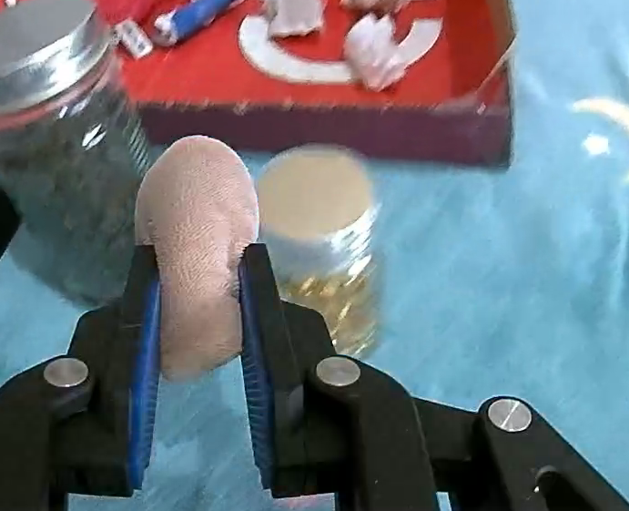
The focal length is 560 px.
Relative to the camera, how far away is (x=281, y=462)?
75 millimetres

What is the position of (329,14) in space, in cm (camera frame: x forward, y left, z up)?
(36.3, -1.4, 16.4)

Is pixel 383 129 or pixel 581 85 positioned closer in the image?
pixel 383 129

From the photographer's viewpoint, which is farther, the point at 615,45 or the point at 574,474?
the point at 615,45

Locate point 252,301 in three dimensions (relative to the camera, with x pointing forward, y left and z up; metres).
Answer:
(0.103, 0.011, -0.008)

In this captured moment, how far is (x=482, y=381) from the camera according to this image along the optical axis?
7.83 inches

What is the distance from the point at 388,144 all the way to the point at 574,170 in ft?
0.31

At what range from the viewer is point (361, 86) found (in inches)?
12.05

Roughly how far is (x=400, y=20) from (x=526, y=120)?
12.2 cm

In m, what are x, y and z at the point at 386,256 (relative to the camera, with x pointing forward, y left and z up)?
(0.239, -0.031, -0.001)

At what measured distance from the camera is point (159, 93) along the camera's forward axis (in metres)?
0.32

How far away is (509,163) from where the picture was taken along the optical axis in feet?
0.85

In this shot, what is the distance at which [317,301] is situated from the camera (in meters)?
0.17

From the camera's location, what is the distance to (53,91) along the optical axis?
144mm

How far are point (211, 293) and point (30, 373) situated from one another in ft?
0.15

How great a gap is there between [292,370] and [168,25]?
1.024 feet

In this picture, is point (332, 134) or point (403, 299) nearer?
point (403, 299)

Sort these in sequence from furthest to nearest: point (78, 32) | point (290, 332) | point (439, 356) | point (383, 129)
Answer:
point (383, 129) > point (439, 356) > point (78, 32) > point (290, 332)

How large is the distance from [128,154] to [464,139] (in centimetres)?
14.8

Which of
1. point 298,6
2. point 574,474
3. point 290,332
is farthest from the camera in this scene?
point 298,6

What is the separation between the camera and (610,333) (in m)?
0.20

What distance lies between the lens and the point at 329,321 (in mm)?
185

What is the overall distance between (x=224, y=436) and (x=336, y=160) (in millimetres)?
105
